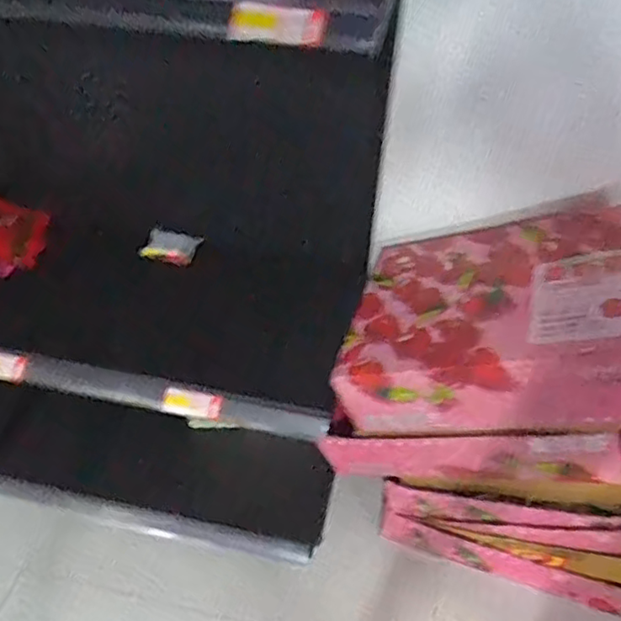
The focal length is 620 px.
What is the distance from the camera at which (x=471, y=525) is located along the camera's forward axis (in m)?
1.110

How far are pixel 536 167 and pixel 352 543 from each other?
833 mm

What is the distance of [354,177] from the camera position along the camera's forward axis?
1.121 metres

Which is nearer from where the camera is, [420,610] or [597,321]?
[597,321]

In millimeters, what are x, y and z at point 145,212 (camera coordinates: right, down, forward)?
(-331, -197, 1245)

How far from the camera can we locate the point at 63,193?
121.6 cm

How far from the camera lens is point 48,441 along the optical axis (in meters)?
1.435

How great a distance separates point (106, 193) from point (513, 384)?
33.50 inches

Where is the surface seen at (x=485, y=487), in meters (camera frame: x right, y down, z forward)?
(0.287, 0.290, 1.012)

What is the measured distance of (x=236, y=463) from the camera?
150.4 cm

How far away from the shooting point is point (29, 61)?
1050 millimetres

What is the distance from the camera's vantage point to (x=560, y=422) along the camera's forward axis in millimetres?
829

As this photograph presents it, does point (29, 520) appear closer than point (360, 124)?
No

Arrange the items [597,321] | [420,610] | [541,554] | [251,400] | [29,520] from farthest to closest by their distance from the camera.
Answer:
1. [29,520]
2. [420,610]
3. [541,554]
4. [251,400]
5. [597,321]

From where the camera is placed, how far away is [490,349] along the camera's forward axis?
0.830m

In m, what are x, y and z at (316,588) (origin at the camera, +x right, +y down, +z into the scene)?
(0.013, 0.573, 1.273)

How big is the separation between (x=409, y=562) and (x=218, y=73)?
100.4 centimetres

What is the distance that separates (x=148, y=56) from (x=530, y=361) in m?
0.759

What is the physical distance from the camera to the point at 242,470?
150.4 centimetres

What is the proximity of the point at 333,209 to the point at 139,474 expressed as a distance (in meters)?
0.798

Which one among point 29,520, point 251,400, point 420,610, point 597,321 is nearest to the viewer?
point 597,321

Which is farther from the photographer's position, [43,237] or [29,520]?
[29,520]

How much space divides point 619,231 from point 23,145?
104.2 centimetres
